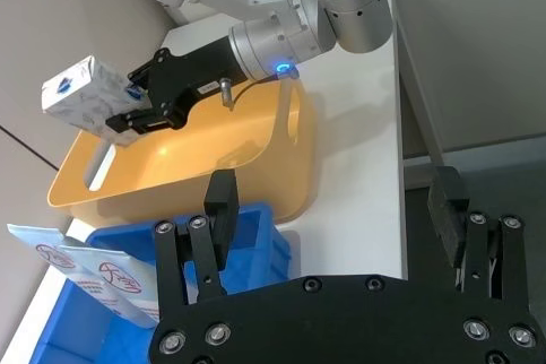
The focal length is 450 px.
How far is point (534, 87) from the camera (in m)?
1.07
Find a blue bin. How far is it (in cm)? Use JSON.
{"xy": [89, 354], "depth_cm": 45.9}
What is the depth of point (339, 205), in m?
0.50
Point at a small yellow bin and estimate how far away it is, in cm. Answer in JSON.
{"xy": [256, 127], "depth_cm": 60.5}
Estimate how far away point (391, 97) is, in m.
0.60
